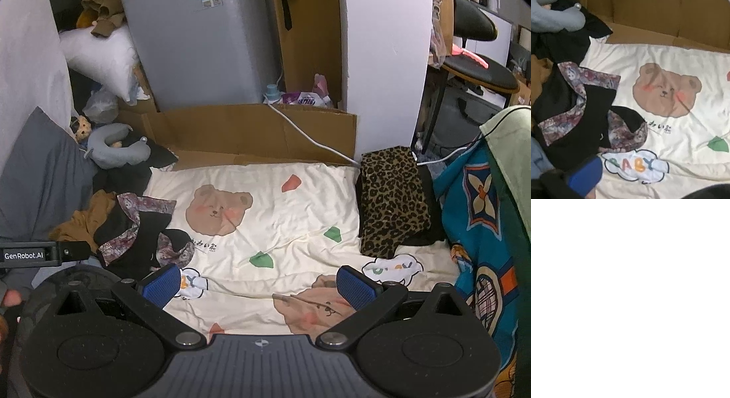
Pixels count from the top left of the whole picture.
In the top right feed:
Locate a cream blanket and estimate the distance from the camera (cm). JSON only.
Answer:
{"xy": [724, 102], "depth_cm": 70.6}

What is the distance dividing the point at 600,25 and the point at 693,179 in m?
0.75

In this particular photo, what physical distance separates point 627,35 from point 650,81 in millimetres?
303

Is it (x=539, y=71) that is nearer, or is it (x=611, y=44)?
(x=539, y=71)

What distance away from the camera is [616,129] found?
2.088ft

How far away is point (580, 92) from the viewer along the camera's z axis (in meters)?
0.67

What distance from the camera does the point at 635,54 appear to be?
2.868 ft

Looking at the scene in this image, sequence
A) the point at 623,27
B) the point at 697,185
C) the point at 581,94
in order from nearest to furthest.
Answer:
the point at 697,185
the point at 581,94
the point at 623,27

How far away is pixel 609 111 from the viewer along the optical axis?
68.5 cm

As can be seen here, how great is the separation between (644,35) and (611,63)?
0.760ft

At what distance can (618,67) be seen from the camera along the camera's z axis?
0.84 metres

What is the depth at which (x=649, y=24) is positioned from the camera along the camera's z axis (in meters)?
0.97

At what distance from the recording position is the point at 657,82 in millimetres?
781

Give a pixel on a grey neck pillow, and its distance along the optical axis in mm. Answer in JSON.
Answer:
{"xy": [549, 13], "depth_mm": 786}

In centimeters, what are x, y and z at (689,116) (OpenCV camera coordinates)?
(18.5, 5.3, 69.0)

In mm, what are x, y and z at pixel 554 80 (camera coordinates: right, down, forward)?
(-243, -59, 686)

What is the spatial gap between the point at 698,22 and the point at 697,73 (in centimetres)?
22.2

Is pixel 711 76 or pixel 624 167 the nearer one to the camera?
pixel 624 167

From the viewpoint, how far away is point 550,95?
0.65 metres
